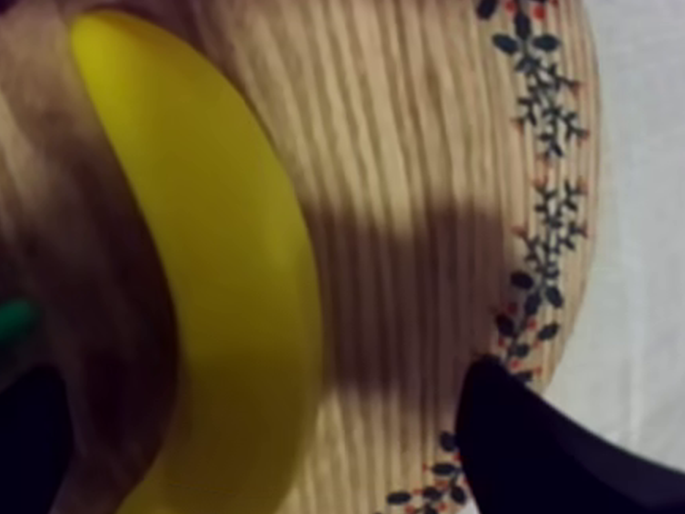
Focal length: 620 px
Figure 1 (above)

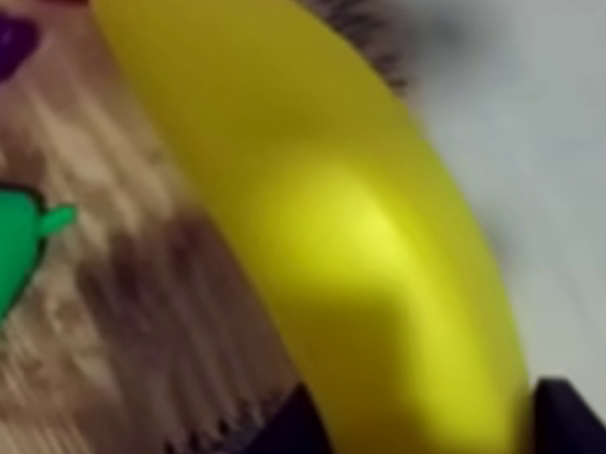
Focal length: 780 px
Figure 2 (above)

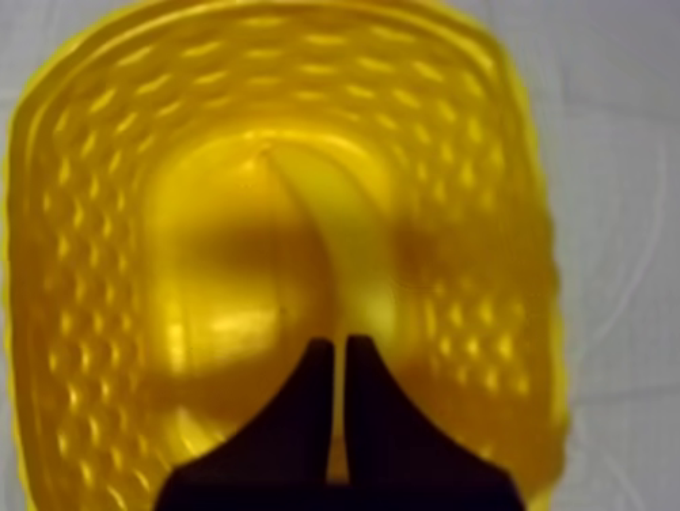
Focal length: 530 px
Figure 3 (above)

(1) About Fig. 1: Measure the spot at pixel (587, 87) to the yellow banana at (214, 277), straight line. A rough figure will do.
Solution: Just about 0.11 m.
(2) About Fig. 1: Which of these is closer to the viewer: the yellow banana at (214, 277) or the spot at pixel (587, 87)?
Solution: Closer: the yellow banana at (214, 277)
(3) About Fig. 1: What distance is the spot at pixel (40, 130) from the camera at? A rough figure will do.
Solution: Maybe 0.12 m.
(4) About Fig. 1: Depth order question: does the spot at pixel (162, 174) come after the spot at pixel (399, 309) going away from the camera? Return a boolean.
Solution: false
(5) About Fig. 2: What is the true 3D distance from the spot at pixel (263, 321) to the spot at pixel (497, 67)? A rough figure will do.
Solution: 0.15 m or so.
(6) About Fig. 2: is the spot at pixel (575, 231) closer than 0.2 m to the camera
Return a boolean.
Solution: false
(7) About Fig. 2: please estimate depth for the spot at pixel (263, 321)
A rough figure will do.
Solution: 0.31 m, roughly.
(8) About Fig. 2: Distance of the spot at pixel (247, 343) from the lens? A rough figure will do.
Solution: Maybe 0.31 m.
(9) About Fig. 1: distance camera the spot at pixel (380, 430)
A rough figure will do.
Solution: It's roughly 0.16 m from the lens.
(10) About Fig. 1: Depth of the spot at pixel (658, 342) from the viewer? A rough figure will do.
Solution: I'd estimate 0.20 m.
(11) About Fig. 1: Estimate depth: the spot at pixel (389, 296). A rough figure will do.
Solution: Roughly 0.15 m from the viewpoint.
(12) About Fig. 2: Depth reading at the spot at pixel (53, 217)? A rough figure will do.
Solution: 0.30 m, roughly.
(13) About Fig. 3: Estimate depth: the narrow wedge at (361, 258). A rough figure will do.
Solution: Maybe 0.26 m.
